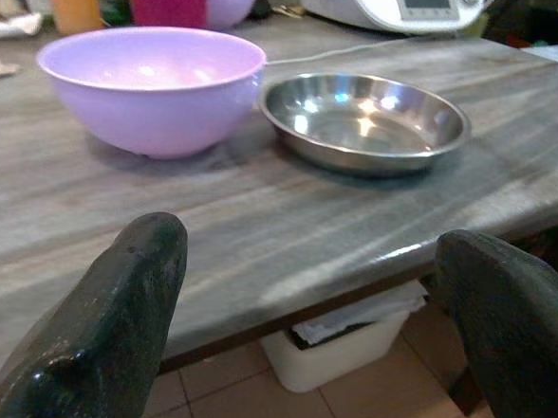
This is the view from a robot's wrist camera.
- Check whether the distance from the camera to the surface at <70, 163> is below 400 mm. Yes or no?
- yes
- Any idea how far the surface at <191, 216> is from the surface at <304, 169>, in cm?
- It's about 9.0 cm.
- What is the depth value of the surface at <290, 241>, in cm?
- Depth: 21.3 cm.
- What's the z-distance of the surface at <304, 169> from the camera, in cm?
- 27.2 cm, roughly.
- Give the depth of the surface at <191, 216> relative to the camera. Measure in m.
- Its depth is about 0.224 m.
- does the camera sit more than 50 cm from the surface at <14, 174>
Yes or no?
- no
